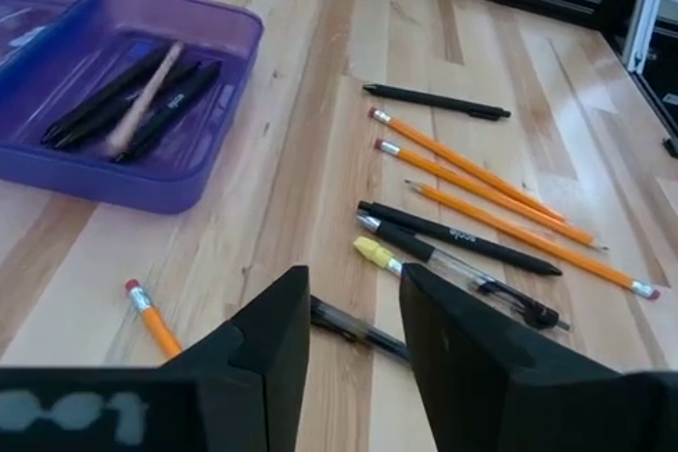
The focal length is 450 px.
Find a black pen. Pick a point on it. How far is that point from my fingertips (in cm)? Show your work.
Where the fingertips would meet: pixel (361, 285), depth: about 11.0 cm
Black pen: pixel (413, 223), depth: about 30.1 cm
Ahead = object depth - fingertip depth = 30.1 - 11.0 = 19.1 cm
Right of the fingertips: about 5.3 cm
Down from the fingertips: about -0.8 cm
Total distance = sqrt(ahead^2 + right^2 + down^2) = sqrt(19.1^2 + 5.3^2 + (-0.8)^2) = 19.8 cm
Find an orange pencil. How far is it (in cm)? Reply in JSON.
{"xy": [644, 290], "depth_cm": 30.9}
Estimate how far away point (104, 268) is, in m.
0.238
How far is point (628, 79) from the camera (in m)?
0.554
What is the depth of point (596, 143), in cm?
43.5
